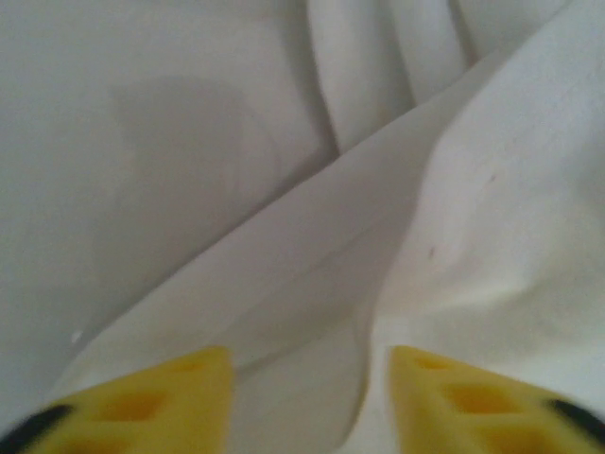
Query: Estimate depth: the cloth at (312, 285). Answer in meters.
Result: 0.106 m
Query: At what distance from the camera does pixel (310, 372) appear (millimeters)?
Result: 114 mm
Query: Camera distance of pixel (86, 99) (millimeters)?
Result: 85 mm
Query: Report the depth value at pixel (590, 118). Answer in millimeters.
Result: 120 mm
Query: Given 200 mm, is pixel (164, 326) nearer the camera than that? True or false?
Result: True
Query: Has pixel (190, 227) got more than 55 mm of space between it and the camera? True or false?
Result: True
